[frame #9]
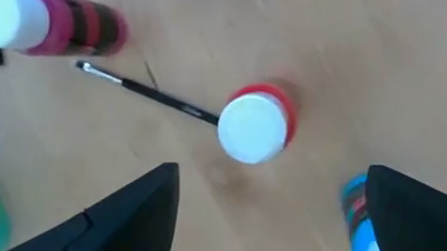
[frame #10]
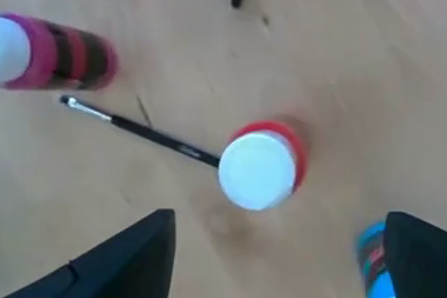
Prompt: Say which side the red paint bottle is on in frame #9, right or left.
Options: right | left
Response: left

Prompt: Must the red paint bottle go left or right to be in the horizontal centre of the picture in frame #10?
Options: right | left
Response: right

